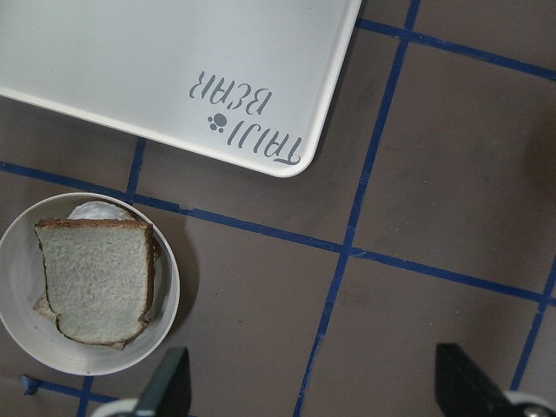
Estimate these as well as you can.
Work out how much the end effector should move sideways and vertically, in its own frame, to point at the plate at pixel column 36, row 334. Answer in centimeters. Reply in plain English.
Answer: The gripper should go 28.5 cm left and 10.8 cm down.
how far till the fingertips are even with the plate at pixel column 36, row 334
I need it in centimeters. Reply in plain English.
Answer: It's 27.9 cm.
